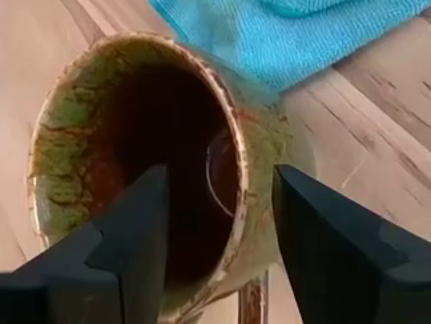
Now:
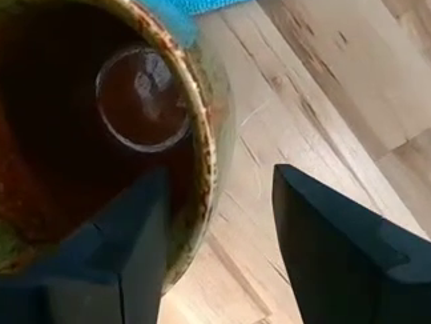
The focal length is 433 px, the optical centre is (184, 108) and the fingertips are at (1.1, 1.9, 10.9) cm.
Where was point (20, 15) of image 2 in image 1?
[121, 86]
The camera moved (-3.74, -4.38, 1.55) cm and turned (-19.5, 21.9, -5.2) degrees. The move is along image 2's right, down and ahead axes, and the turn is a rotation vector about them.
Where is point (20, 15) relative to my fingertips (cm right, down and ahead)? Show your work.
Match in image 1: (121, 86)
Lens distortion: small
With the camera's turn undone = (121, 86) rotated by (19.5, -21.9, 5.2) degrees = (-74, -105)
Shift in y = -105 - 15 = -120 px
Pixels from centre = -105 - 108 = -213 px
Depth = (focal length × move down - pixels from centre × move ahead) / shift = (433 × (-4.38) - (-213) × 1.55) / (-120) = (-1896.54 - (-330.15)) / (-120) = -1566.39 / (-120) = 13.1 cm
Right of the camera = (x - centre x) × depth / focal length = (20 - 184) × 13.1 / 433 = -5.0 cm
Down from the camera = (y - centre y) × depth / focal length = (15 - 108) × 13.1 / 433 = -2.8 cm
From the fingertips = (right, down, depth) - fingertips = (-5.0, -2.8, 13.1) - (1.1, 1.9, 10.9) = (-6.1, -4.7, 2.2) cm
Between the fingers? no
